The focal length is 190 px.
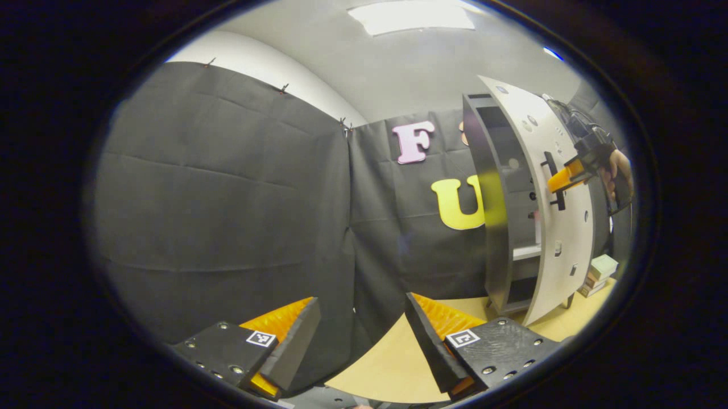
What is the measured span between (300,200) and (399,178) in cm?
68.6

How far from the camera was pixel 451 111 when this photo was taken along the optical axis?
1139mm

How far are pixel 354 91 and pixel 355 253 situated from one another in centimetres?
266.3

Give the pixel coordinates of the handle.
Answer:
(561,200)

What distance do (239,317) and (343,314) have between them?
0.708 metres

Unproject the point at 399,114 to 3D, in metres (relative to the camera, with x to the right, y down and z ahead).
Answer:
(0.683, -1.947, 2.928)

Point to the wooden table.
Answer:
(392, 364)

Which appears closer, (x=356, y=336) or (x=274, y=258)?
(x=274, y=258)

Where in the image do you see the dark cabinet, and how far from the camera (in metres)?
[489,216], 0.655 metres

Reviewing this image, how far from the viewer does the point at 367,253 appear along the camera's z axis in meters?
1.209

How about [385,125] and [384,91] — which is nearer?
[385,125]

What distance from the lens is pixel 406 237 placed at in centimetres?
112.4

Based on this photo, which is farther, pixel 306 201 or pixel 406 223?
pixel 406 223

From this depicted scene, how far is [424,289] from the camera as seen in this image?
3.288ft

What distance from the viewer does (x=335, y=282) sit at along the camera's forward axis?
1.038 metres

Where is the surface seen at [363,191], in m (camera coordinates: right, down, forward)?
(0.007, -0.124, 1.317)

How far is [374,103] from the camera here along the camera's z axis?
2638 millimetres

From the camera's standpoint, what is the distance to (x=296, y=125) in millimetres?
1005

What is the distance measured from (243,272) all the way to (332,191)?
81.4cm

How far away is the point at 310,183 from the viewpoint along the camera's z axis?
1046mm
